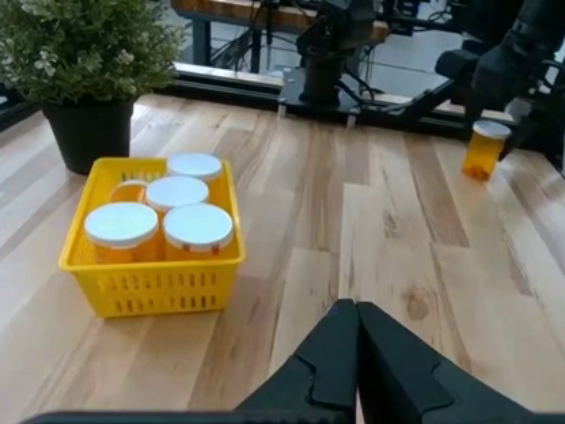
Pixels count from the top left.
[request] Grasp planning: width of the white cap @ column 121, row 223? (in cm)
[reply] Around 4.5 cm, I'd say.
